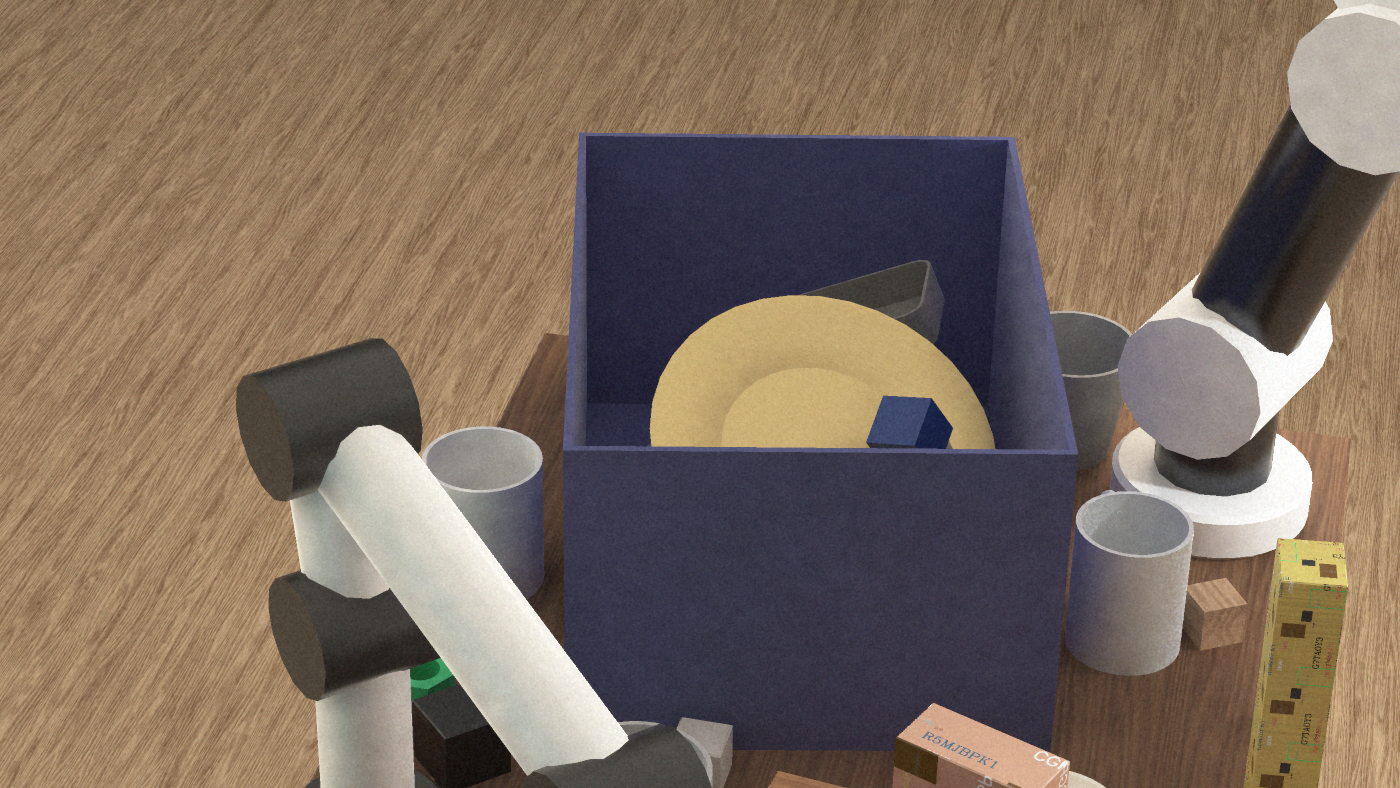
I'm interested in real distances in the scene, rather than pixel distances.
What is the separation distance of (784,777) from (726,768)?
8.3cm

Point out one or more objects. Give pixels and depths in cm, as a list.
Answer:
- mug (1128, 582): 199.7 cm
- block (909, 424): 199.2 cm

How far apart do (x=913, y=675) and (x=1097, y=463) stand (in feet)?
1.19

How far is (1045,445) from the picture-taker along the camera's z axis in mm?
1965

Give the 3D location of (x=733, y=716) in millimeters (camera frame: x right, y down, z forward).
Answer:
(21, 198, 1951)

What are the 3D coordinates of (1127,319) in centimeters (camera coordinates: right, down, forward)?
(48.4, -8.4, 360.2)

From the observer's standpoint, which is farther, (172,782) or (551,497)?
(172,782)

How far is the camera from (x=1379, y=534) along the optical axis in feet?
10.64

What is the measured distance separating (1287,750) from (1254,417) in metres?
0.29

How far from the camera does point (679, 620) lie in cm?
191.2

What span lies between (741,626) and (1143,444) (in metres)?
0.42

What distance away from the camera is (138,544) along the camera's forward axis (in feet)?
10.48

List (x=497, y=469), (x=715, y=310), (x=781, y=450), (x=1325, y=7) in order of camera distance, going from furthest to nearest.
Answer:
(x=1325, y=7), (x=715, y=310), (x=497, y=469), (x=781, y=450)

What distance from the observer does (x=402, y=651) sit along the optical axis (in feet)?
5.79

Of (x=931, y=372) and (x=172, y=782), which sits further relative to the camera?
(x=172, y=782)

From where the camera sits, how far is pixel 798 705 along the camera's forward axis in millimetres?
1947

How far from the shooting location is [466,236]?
3.74 metres

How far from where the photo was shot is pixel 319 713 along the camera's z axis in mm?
1803
